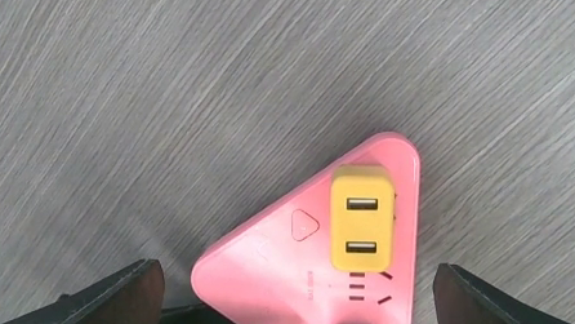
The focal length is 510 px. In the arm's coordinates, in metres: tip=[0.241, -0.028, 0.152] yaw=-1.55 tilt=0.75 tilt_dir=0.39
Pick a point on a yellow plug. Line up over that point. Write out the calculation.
Yellow plug: pixel (359, 220)
Spot straight below the gripper: (344, 233)
Error right in the image ≈ 0.006 m
Error up in the image ≈ 0.006 m
Image right, in the arm's axes = (cos(yaw), sin(yaw)) = (cos(-1.55), sin(-1.55)) = (0.021, -1.000)
Image up, in the arm's axes = (-sin(yaw), cos(yaw)) = (1.000, 0.021)
Move = error right × image right + error up × image up = 0.006 × (0.021, -1.000) + 0.006 × (1.000, 0.021) = (0.006, -0.006) m
New position = tip + move = (0.241, -0.028) + (0.006, -0.006) = (0.247, -0.034) m
Distance to move = √(0.006² + (-0.006)²) = 0.008 m
Lined up before moving (within 0.02 m)? 0.008 < 0.02, so yes
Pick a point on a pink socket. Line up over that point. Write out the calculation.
Pink socket: pixel (264, 274)
Spot straight below the gripper: (344, 233)
Error right in the image ≈ -0.050 m
Error up in the image ≈ -0.033 m
Image right, in the arm's axes = (cos(yaw), sin(yaw)) = (cos(-1.55), sin(-1.55)) = (0.021, -1.000)
Image up, in the arm's axes = (-sin(yaw), cos(yaw)) = (1.000, 0.021)
Move = error right × image right + error up × image up = -0.050 × (0.021, -1.000) + (-0.033) × (1.000, 0.021) = (-0.034, 0.049) m
New position = tip + move = (0.241, -0.028) + (-0.034, 0.049) = (0.207, 0.021) m
Distance to move = √((-0.034)² + 0.049²) = 0.060 m
Lined up before moving (within 0.02 m)? 0.060 ≥ 0.02, so no
